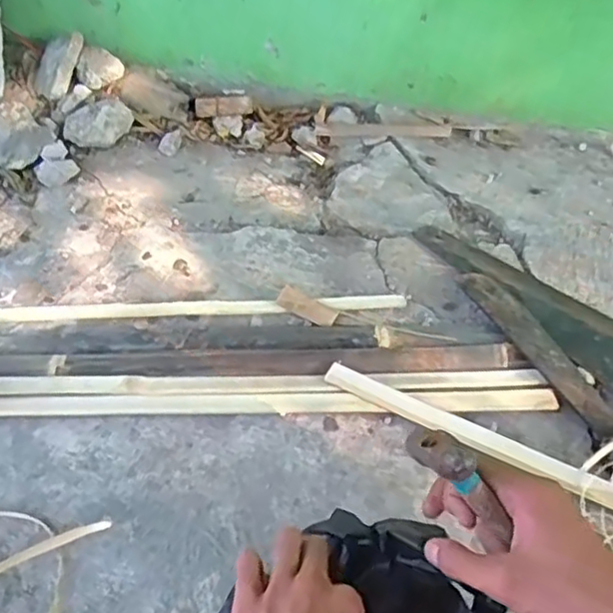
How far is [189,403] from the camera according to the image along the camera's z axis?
720 mm

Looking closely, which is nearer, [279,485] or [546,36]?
[279,485]

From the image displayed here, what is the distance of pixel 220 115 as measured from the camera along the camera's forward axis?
41.88 inches

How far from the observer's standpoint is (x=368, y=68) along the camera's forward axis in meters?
1.05

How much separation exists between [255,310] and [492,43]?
1.948ft

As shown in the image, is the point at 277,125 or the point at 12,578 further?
the point at 277,125

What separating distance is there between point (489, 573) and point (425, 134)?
0.78 meters

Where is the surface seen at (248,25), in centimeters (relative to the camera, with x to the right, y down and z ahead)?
(-9.3, -44.9, 104.3)

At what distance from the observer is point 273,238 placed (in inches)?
35.34

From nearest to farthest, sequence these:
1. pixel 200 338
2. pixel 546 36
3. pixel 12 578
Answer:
pixel 12 578 → pixel 200 338 → pixel 546 36

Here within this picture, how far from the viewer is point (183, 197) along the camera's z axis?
96.9 cm

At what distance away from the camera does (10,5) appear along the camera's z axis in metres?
1.10

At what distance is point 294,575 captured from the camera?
422 mm

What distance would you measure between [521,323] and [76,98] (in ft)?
2.52

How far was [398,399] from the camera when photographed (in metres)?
0.71

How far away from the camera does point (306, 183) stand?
3.319ft

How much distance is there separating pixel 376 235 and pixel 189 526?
0.47 m

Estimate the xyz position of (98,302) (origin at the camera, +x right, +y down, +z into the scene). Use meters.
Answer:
(-0.263, -0.006, 0.824)

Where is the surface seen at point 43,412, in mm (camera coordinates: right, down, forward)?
(-286, 116, 711)

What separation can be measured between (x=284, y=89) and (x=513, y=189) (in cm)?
42.1

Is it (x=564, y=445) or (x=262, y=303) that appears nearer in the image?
(x=564, y=445)

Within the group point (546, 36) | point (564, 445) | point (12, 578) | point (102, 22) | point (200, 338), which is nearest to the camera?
point (12, 578)

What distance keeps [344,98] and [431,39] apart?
0.574ft
